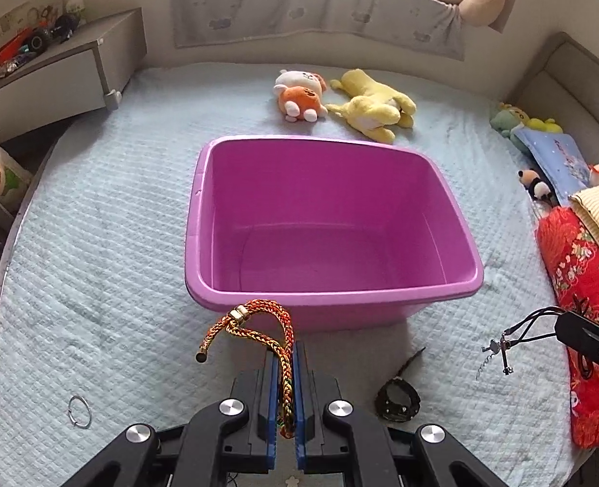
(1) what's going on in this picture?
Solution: a gripper is holding a braided red and yellow cord in front of a purple tub on a bed, with stuffed toys and a few small accessories lying around.
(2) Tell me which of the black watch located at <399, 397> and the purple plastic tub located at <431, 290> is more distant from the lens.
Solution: the black watch
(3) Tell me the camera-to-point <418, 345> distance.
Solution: 0.46 m
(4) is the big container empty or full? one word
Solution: empty
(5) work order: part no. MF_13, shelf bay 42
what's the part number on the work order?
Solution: it's MF_13
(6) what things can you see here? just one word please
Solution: tub, plushies, bracelet, watch, ring, gripper, bed, cabinet, pillow
